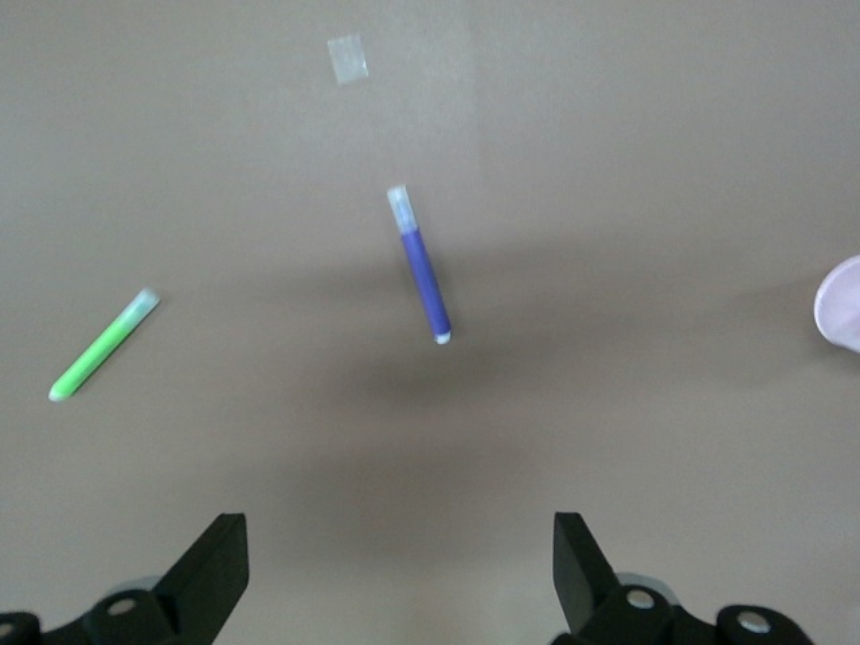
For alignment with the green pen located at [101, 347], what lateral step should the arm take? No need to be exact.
left 0.27 m
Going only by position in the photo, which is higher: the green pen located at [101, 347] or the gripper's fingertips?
the green pen located at [101, 347]
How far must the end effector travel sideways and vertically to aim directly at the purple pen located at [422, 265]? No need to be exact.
right 0.00 m, then up 0.09 m
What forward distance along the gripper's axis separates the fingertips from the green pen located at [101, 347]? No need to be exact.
0.28 m
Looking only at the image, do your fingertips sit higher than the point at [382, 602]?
yes
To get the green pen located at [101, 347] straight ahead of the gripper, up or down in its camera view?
up
